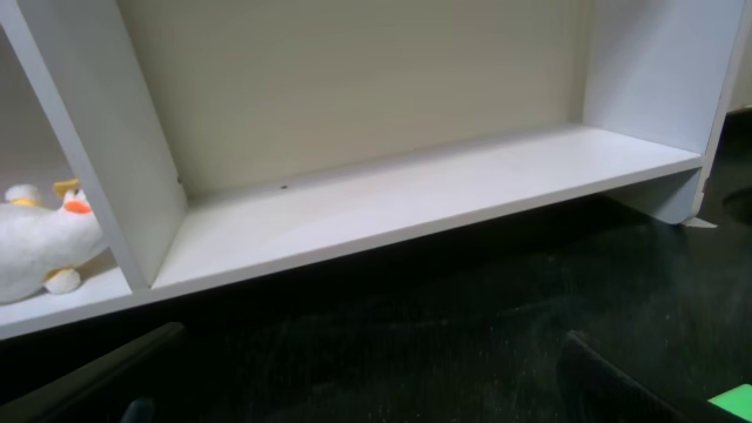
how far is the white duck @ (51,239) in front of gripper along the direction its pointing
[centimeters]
15.1
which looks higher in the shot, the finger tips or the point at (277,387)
the finger tips
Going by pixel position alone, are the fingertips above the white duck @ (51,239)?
no
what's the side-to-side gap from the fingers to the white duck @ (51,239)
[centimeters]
26.1 to the left
